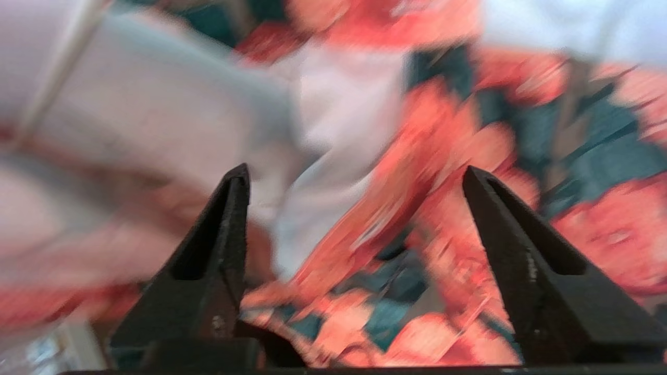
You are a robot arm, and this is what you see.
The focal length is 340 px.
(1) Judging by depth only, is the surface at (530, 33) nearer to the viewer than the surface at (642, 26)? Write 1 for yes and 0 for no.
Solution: 0
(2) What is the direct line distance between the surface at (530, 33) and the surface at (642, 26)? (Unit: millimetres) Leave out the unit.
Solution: 45
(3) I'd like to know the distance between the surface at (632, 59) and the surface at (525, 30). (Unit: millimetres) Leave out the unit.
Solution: 49
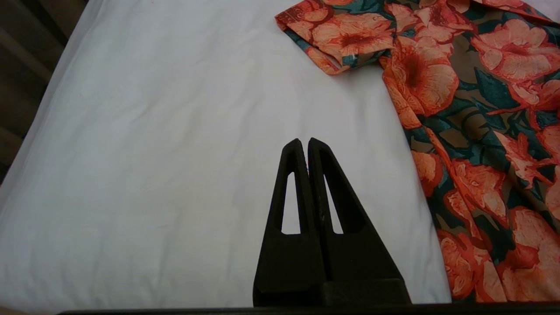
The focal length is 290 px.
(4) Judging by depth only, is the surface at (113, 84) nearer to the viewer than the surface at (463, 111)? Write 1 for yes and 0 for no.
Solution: 0
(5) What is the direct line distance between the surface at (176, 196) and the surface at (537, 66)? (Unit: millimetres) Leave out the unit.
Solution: 440
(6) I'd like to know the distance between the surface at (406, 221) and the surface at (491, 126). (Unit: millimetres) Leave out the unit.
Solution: 149
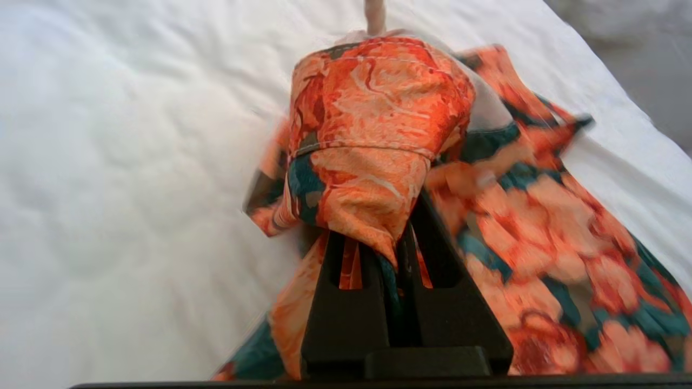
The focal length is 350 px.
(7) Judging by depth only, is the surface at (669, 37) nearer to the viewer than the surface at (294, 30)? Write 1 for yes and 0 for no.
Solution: 0
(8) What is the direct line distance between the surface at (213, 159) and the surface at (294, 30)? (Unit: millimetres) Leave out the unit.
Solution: 175
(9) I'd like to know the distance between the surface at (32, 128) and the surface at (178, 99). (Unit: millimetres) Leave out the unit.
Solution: 117
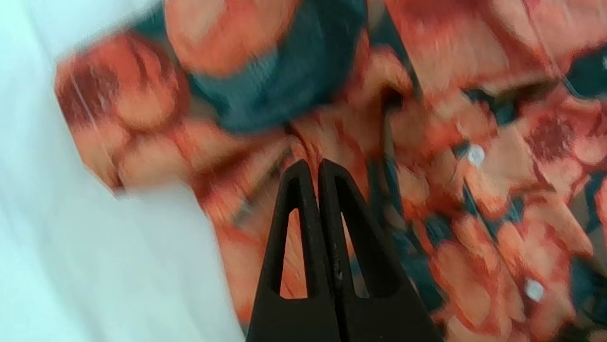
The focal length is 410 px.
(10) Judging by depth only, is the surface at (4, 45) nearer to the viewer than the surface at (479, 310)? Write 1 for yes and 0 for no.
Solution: 1
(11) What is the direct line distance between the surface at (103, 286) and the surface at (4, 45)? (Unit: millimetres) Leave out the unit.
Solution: 157
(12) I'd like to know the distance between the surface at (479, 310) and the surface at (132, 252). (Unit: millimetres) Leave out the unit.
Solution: 229
